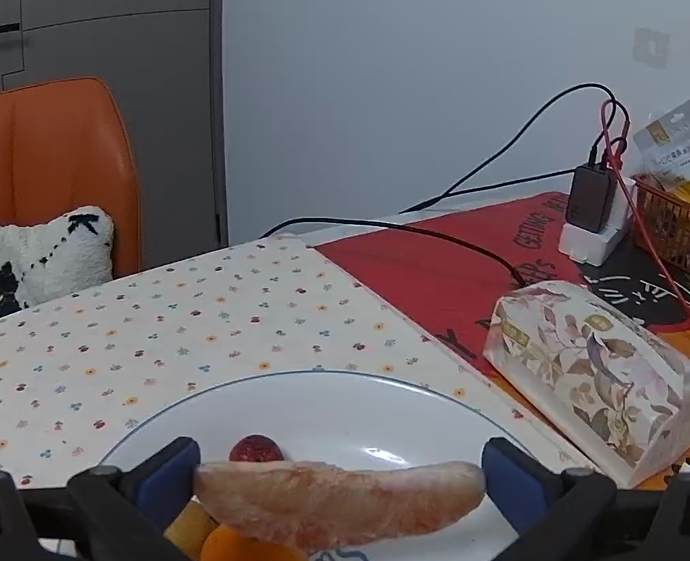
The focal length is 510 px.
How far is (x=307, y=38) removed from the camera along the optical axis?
1.191m

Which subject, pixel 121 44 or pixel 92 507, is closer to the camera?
pixel 92 507

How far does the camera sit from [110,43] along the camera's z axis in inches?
52.04

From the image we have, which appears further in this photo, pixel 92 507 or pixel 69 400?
pixel 69 400

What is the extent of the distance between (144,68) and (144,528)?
1.656 m

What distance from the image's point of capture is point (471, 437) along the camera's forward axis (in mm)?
227

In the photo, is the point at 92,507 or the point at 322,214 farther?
the point at 322,214

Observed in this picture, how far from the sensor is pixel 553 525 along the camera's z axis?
74 millimetres

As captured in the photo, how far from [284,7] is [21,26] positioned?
0.779m

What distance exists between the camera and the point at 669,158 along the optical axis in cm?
54.5

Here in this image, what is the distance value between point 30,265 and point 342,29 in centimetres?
84.6

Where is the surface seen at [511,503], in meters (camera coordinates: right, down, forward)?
(0.044, 0.058, 0.119)

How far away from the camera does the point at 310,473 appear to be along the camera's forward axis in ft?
0.433

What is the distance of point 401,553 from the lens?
0.199 m

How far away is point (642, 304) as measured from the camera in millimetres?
430

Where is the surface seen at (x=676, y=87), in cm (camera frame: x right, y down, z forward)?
(46.0, -28.1, 56.0)

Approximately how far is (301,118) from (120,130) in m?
0.687
